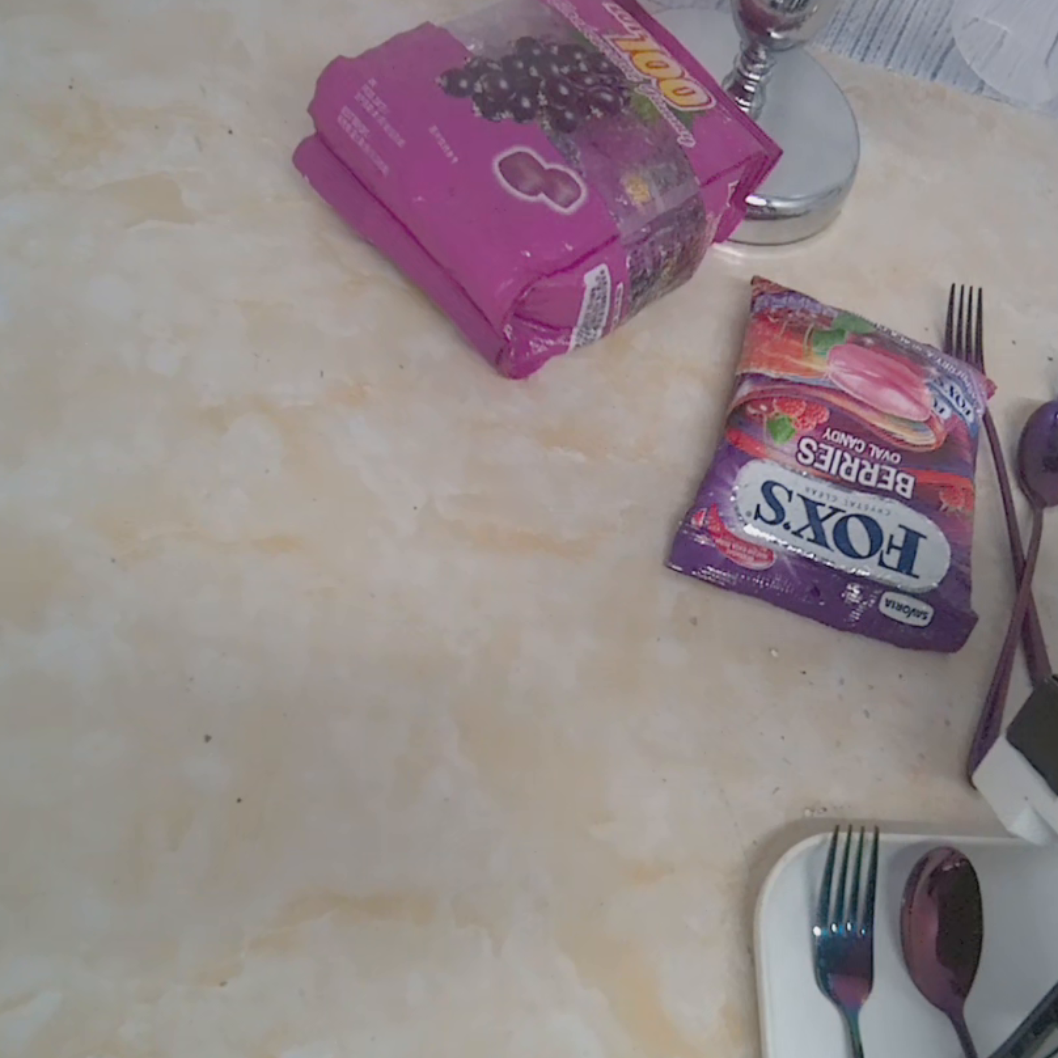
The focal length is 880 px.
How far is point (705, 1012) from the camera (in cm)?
29.4
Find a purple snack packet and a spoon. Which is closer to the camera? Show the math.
Purple snack packet: pixel (527, 145), depth ≈ 34.2 cm
Spoon: pixel (946, 904), depth ≈ 31.1 cm
Comparison: 31.1 < 34.2
Closer: spoon
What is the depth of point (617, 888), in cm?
30.3
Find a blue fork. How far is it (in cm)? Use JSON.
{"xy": [850, 876], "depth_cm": 31.7}
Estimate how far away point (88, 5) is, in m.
0.394
